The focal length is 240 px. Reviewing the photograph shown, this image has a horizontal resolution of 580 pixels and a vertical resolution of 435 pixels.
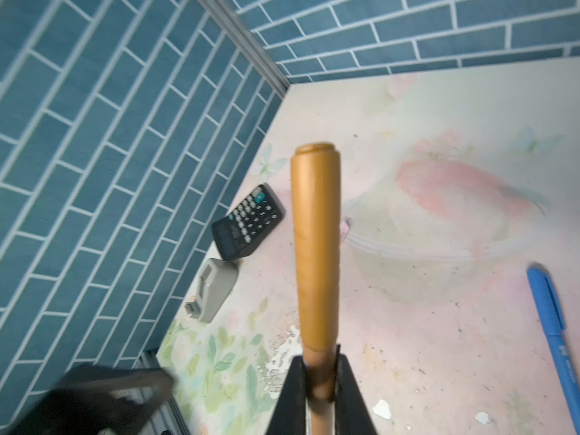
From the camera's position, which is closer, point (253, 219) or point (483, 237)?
point (483, 237)

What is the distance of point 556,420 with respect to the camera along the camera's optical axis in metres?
0.179

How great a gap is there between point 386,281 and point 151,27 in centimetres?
59.2

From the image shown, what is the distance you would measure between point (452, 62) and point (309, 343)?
47.8 centimetres

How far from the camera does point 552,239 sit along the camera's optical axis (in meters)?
0.222

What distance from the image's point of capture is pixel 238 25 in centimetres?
57.1

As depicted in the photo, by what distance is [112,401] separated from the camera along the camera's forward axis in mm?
162

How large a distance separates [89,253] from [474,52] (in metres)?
0.744

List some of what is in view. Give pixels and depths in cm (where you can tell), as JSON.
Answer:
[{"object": "blue pen", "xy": [557, 347], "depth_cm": 18.9}, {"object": "black calculator", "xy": [248, 222], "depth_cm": 52.0}, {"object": "grey stapler", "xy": [213, 288], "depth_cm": 49.2}, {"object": "gold pen cap", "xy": [315, 241]}]

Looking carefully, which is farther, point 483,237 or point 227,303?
point 227,303

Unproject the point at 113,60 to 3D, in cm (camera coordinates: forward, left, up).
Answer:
(47.9, 30.5, 25.6)

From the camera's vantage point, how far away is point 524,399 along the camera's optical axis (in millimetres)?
196

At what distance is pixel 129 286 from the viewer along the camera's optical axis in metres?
0.583

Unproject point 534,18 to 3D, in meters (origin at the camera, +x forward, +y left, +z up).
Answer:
(0.270, -0.292, 0.223)

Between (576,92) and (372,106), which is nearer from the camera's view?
(576,92)

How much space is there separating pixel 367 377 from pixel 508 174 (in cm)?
29.0

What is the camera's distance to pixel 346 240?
379mm

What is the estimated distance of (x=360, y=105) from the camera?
18.32 inches
